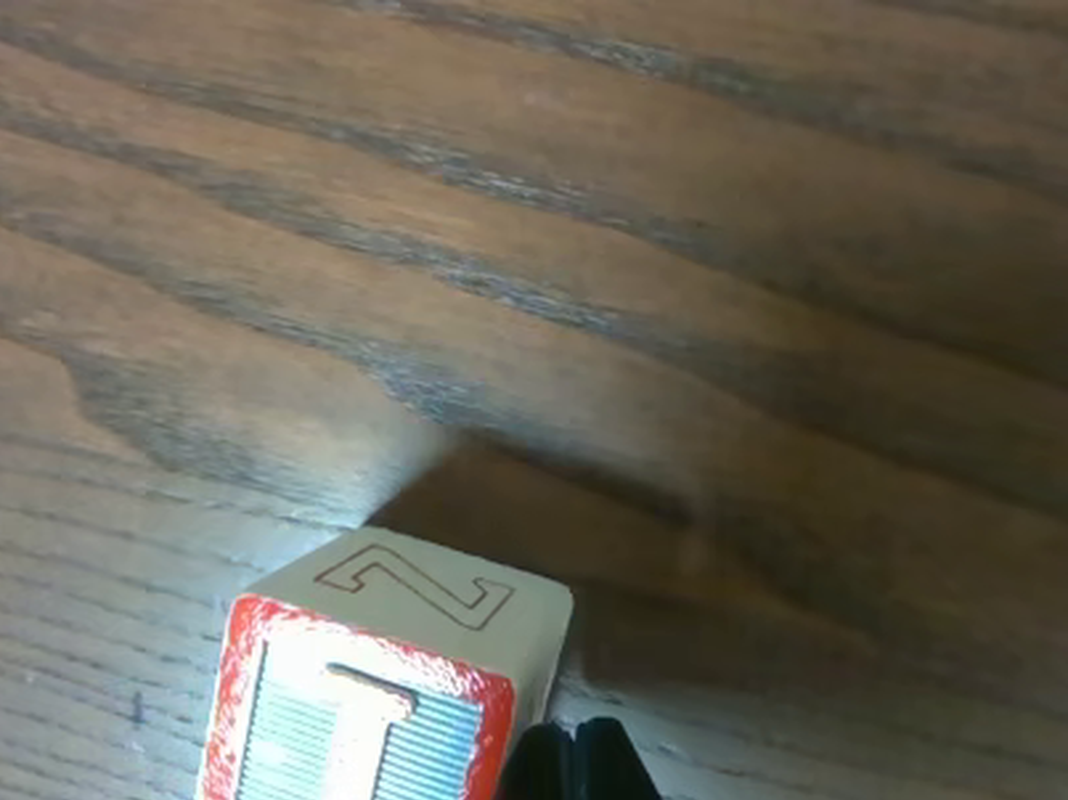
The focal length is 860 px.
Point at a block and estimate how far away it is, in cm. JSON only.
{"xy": [396, 639], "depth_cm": 8.2}
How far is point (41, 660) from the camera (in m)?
0.12
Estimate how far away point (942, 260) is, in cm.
9.5
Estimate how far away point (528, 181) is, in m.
0.10
